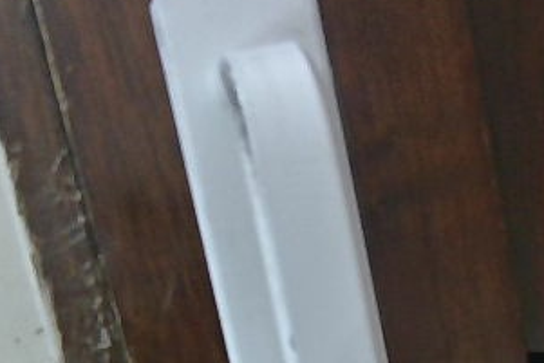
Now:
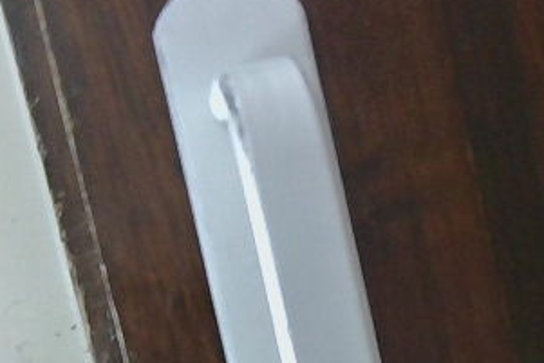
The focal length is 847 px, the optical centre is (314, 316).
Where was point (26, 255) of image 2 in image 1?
out of view
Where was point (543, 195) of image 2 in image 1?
out of view
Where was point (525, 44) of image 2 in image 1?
out of view
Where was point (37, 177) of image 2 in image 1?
out of view
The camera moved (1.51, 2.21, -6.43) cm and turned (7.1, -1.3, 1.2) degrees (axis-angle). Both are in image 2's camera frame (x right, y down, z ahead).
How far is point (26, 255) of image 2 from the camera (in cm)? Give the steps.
In image 1: out of view, so can't triangulate
Depth by eye ≈ 23.3 cm
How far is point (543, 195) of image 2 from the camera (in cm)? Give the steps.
In image 1: out of view, so can't triangulate
Depth by eye ≈ 24.6 cm
